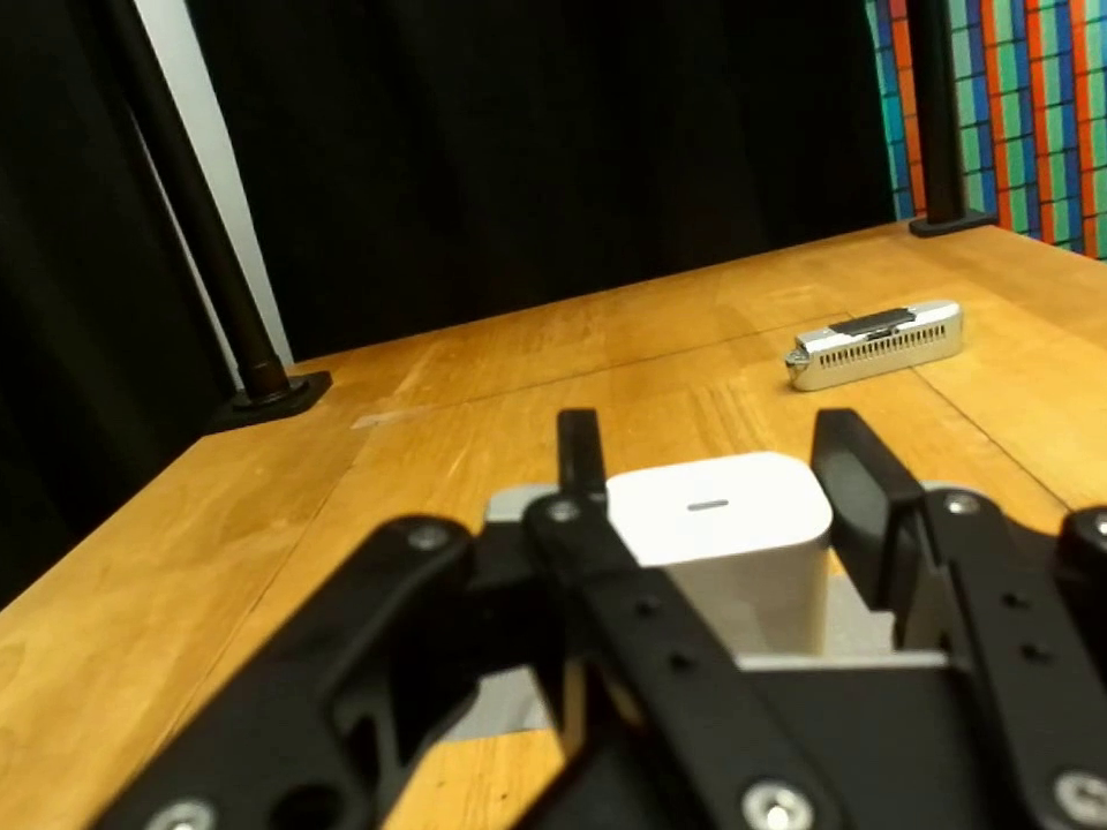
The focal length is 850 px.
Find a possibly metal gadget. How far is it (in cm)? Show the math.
Pixel: (898, 338)
Endpoints: (786, 367), (961, 322)
Apparent size = √((961 - 786)² + (367 - 322)²) = 181 px
Real size ≈ 9.0 cm
Depth = focal length · real size / apparent size = 850 · 9.0 / 181 = 42.3 cm
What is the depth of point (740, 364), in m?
0.500
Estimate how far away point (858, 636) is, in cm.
25.0
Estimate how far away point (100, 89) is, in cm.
65.0
